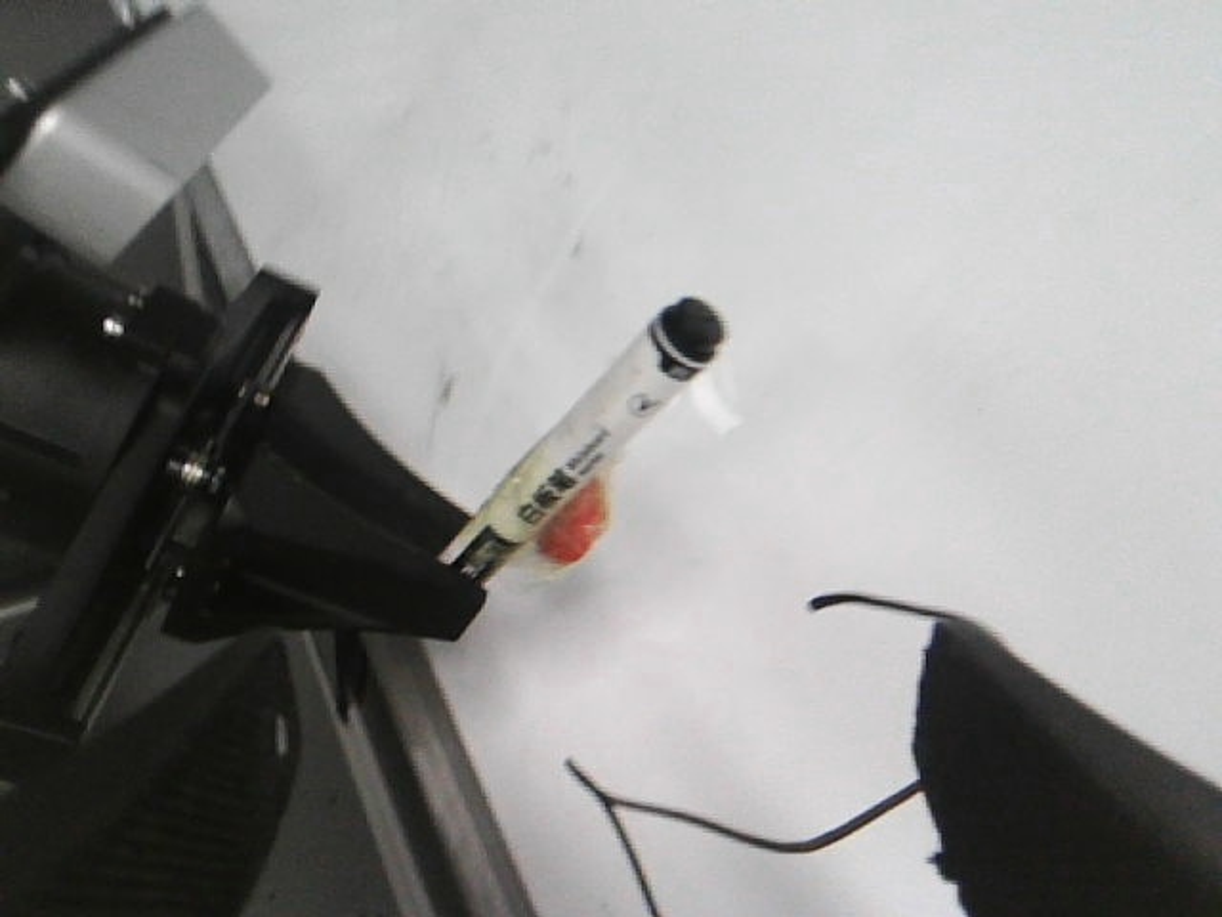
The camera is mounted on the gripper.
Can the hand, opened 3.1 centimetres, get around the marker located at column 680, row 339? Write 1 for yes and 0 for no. 1
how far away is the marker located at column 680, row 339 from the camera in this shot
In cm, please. ~18.8 centimetres
